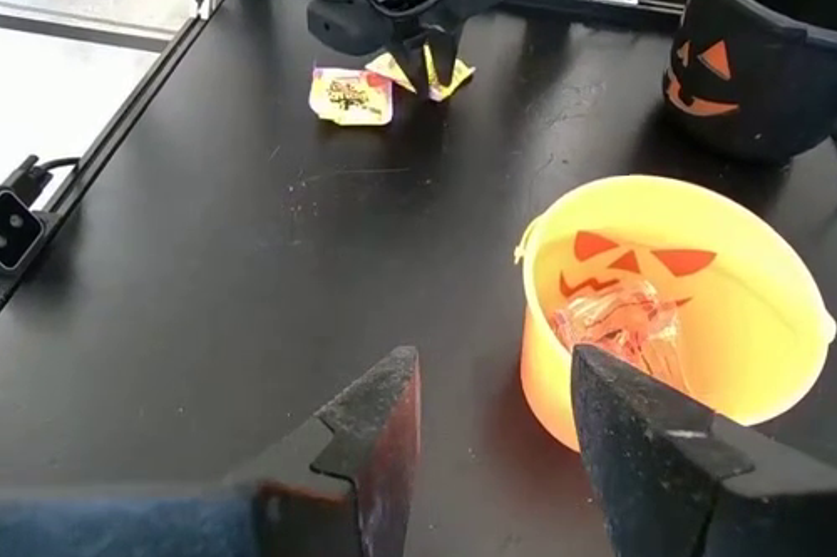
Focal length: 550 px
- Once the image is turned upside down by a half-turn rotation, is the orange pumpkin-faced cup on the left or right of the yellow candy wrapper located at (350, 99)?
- left
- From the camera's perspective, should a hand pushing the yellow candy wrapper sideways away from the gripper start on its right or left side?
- right
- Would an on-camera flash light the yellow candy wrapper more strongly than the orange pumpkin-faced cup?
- no
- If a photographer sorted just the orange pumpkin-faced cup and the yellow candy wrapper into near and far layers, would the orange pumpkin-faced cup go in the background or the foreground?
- the foreground
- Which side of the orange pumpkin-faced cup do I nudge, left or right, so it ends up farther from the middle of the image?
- left
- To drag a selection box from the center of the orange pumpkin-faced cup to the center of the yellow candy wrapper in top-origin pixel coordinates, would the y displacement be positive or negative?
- negative
